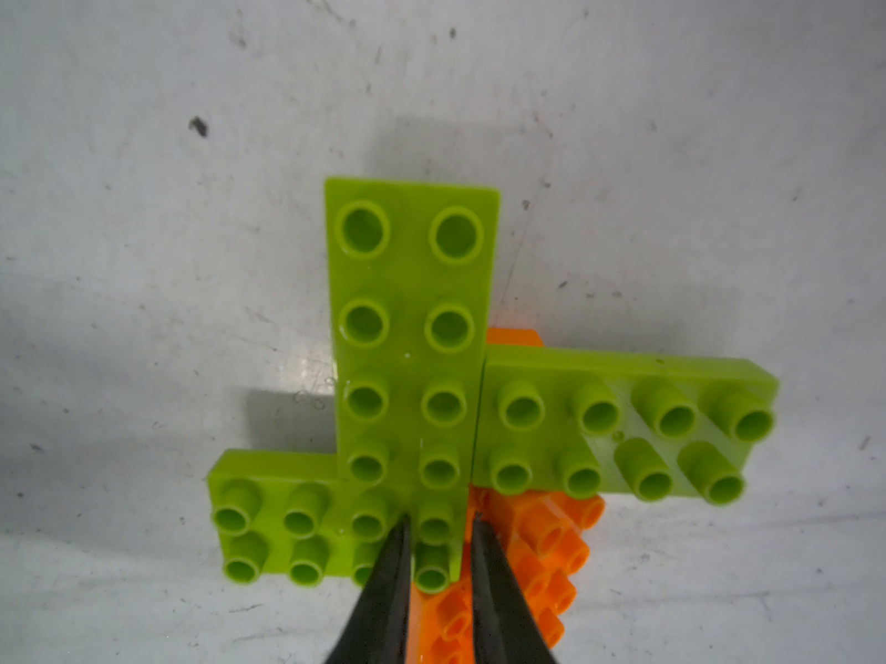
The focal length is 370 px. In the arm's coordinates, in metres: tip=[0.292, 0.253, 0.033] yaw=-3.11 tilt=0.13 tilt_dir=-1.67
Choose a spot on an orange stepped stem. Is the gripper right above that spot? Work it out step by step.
Orange stepped stem: at (546, 553)
Going straight down, the gripper lands at: (447, 544)
Gap right in the image ≈ 0.026 m
Gap up in the image ≈ -0.001 m
Image right, in the arm's axes = (cos(yaw), sin(yaw)) = (cos(-3.11), sin(-3.11)) = (-1.000, -0.032)
Image up, in the arm's axes = (-sin(yaw), cos(yaw)) = (0.032, -1.000)
Move = gap right · image right + gap up · image up = 0.026 · (-1.000, -0.032) + (-0.001) · (0.032, -1.000) = (-0.026, 0.000) m
New position = tip + move = (0.292, 0.253) + (-0.026, 0.000) = (0.266, 0.253) m
Distance to move = √((-0.026)² + 0.000²) = 0.026 m
Lined up (within 0.02 m)? 0.026 ≥ 0.02, so no
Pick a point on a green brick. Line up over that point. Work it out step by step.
Green brick: at (293, 517)
Going straight down, the gripper lands at: (447, 544)
Gap right in the image ≈ -0.039 m
Gap up in the image ≈ 0.007 m
Image right, in the arm's axes = (cos(yaw), sin(yaw)) = (cos(-3.11), sin(-3.11)) = (-1.000, -0.032)
Image up, in the arm's axes = (-sin(yaw), cos(yaw)) = (0.032, -1.000)
Move = gap right · image right + gap up · image up = -0.039 · (-1.000, -0.032) + 0.007 · (0.032, -1.000) = (0.039, -0.006) m
New position = tip + move = (0.292, 0.253) + (0.039, -0.006) = (0.331, 0.247) m
Distance to move = √(0.039² + (-0.006)²) = 0.039 m
Lined up before the move (within 0.02 m)? 0.039 ≥ 0.02, so no
